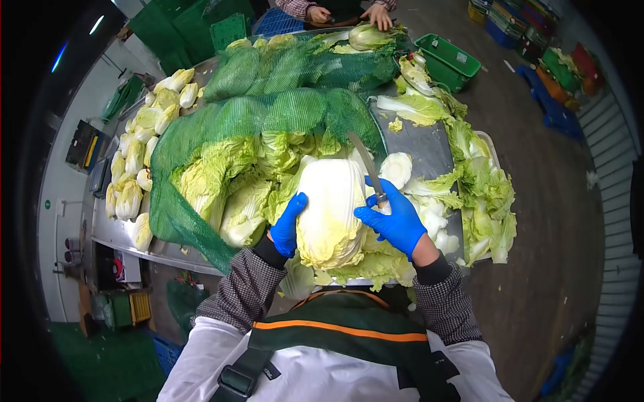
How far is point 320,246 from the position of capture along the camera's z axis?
1.003ft

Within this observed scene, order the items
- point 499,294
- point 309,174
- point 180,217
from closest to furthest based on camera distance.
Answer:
point 309,174 < point 180,217 < point 499,294

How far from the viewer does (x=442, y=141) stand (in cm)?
56.6

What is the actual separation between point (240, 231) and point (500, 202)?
2.661 feet

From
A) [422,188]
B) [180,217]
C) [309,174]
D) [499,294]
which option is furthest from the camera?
[499,294]

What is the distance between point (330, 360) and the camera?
0.627 feet

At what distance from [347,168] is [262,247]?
0.214 meters

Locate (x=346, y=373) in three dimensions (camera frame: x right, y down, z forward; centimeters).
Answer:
(1.3, 18.4, 17.4)

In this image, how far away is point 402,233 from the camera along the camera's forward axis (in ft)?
0.915

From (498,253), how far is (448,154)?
18.98 inches

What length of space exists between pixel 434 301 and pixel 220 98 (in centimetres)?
82.9

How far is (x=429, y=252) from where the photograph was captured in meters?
0.273

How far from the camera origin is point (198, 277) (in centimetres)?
153.0

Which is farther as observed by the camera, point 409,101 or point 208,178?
point 409,101

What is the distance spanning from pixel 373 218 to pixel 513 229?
2.539ft

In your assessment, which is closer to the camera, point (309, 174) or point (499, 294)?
point (309, 174)

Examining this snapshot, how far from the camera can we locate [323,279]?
497 millimetres

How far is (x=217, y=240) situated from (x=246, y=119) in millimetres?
292

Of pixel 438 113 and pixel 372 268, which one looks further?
pixel 438 113

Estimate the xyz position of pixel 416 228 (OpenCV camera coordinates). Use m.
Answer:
(0.119, 0.029, 0.283)

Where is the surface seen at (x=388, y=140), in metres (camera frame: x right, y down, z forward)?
(0.165, -0.212, 0.600)

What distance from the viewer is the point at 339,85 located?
25.32 inches

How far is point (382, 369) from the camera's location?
182mm
